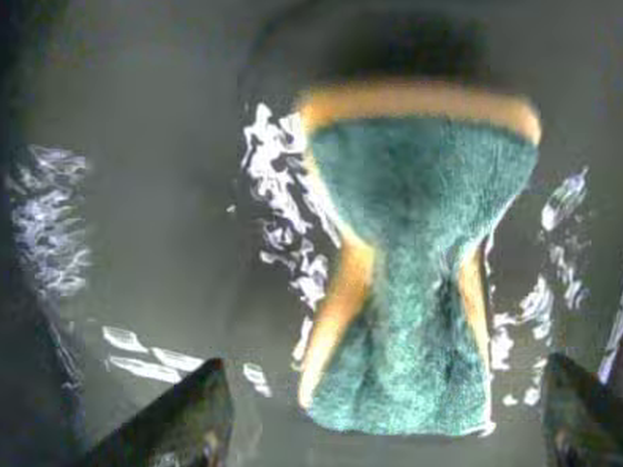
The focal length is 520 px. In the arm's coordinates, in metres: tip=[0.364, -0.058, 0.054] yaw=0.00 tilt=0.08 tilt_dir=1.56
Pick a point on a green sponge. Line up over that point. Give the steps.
Green sponge: at (413, 280)
Going straight down, the gripper lands at: (386, 290)
Gap right in the image ≈ 0.007 m
Gap up in the image ≈ 0.002 m
Image right, in the arm's axes = (cos(yaw), sin(yaw)) = (cos(0.00), sin(0.00)) = (1.000, 0.000)
Image up, in the arm's axes = (-sin(yaw), cos(yaw)) = (0.000, 1.000)
Move = gap right × image right + gap up × image up = 0.007 × (1.000, 0.000) + 0.002 × (0.000, 1.000) = (0.007, 0.002) m
Target = tip + move = (0.364, -0.058) + (0.007, 0.002) = (0.371, -0.056) m
Length of the move = √(0.007² + 0.002²) = 0.007 m
Lined up before the move (within 0.02 m)? 0.007 < 0.02, so yes
